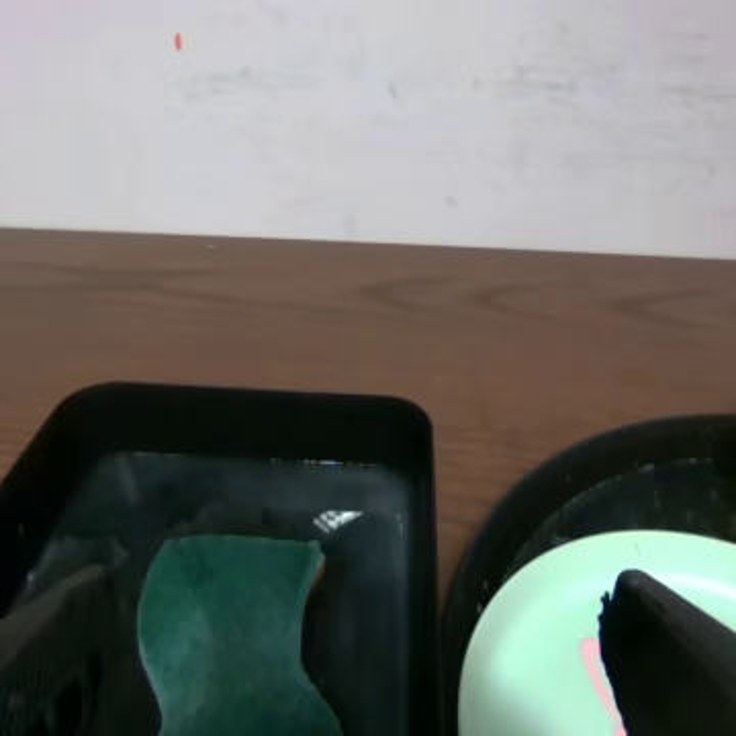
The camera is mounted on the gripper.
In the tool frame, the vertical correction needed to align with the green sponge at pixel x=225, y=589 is 11 centimeters down.
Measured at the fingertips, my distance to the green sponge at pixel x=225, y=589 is 17 centimeters.
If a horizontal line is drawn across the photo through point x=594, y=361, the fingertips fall below it.
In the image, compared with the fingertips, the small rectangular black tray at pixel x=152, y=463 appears higher.
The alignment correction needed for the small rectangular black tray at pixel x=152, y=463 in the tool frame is 11 centimeters left and 13 centimeters down.
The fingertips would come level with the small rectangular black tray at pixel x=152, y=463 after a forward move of 23 centimeters.
